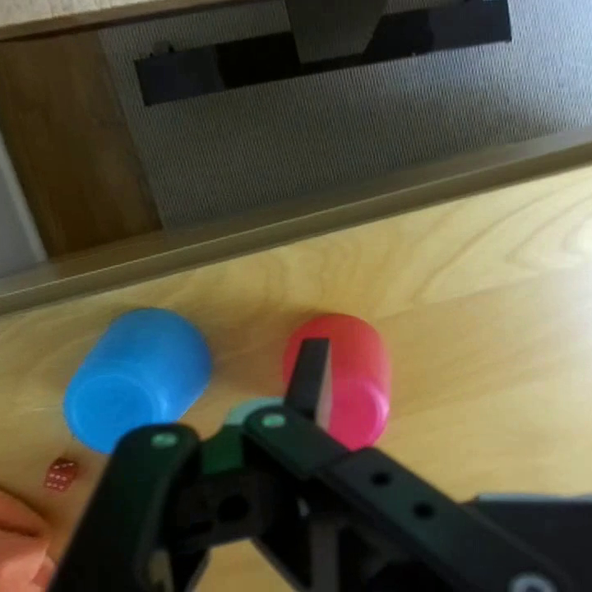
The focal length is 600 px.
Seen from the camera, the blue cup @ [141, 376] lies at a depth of 13.0 in.
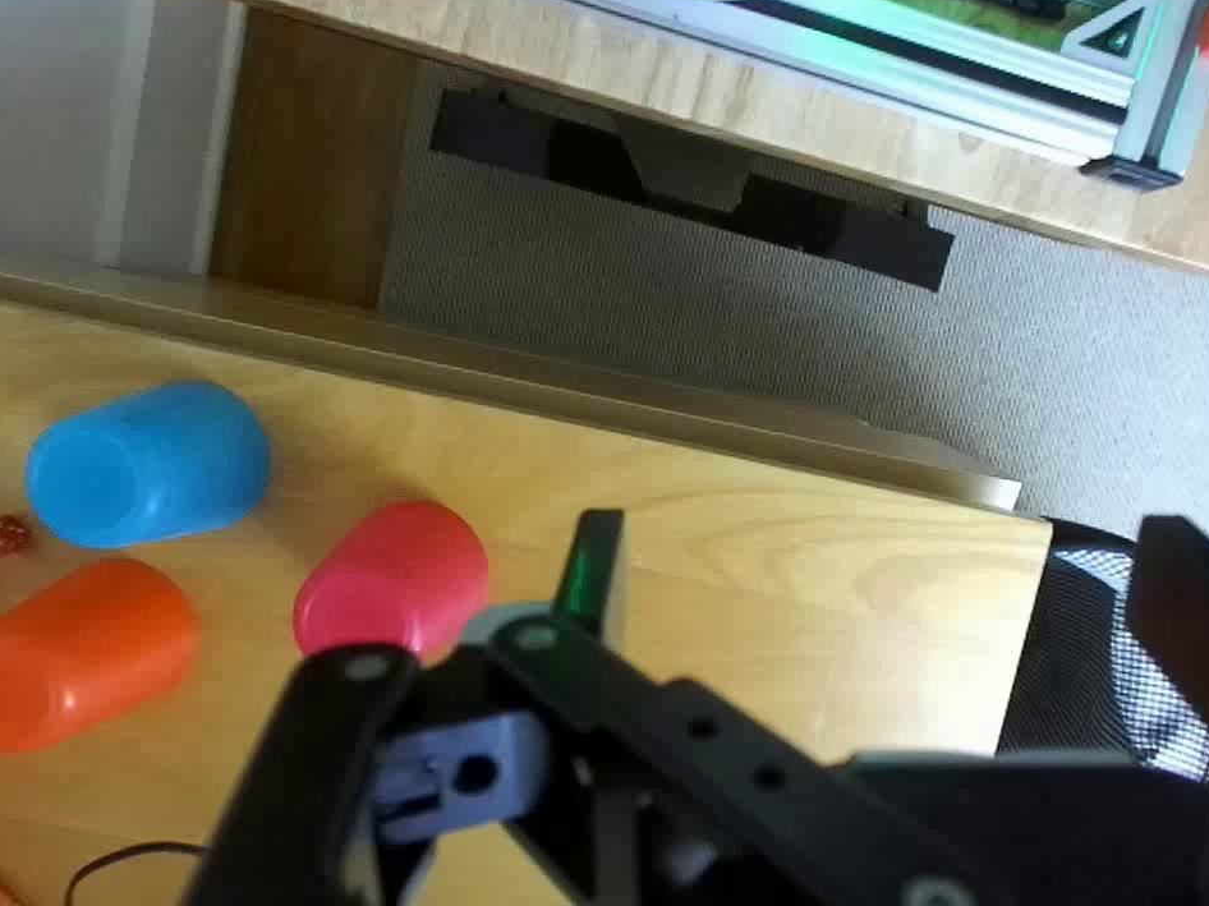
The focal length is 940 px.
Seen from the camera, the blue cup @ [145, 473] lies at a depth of 15.3 in.
